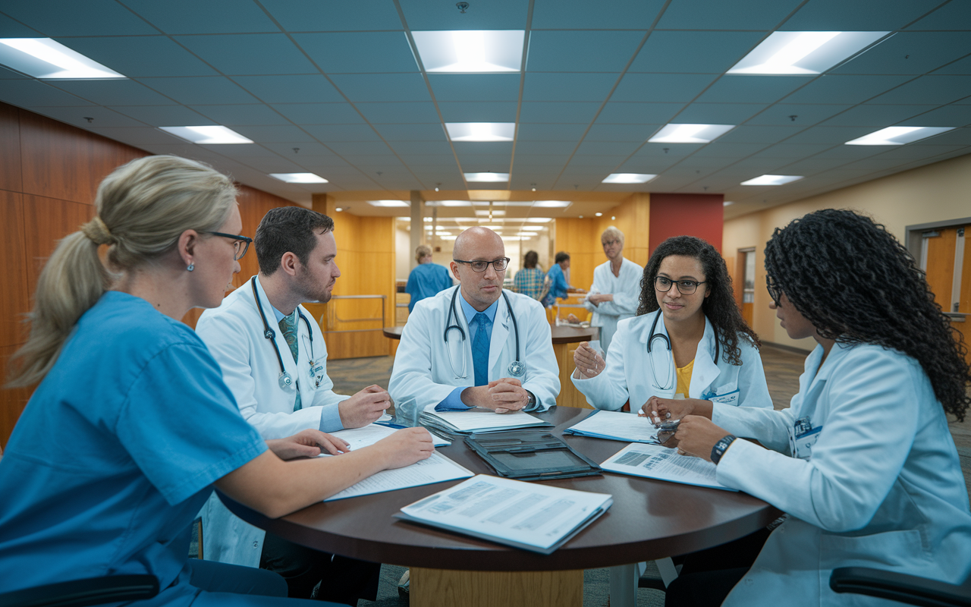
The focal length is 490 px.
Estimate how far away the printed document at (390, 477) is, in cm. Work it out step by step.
Opposite edges: (324, 499), (473, 473)
Actual span ≈ 34.0 cm
Span in the image = √((473 − 324)² + (499 − 473)²) = 151 px
Depth = focal length × actual span ÷ span in the image = 490 × 34.0 ÷ 151 = 110.3 cm
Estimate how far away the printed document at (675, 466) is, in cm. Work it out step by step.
Opposite edges: (601, 468), (735, 490)
Actual span ≈ 33.4 cm
Span in the image = √((735 − 601)² + (490 − 468)²) = 136 px
Depth = focal length × actual span ÷ span in the image = 490 × 33.4 ÷ 136 = 120.3 cm
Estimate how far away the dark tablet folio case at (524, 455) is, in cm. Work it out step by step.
Opposite edges: (464, 438), (601, 471)
Actual span ≈ 36.1 cm
Span in the image = √((601 − 464)² + (471 − 438)²) = 141 px
Depth = focal length × actual span ÷ span in the image = 490 × 36.1 ÷ 141 = 125.5 cm
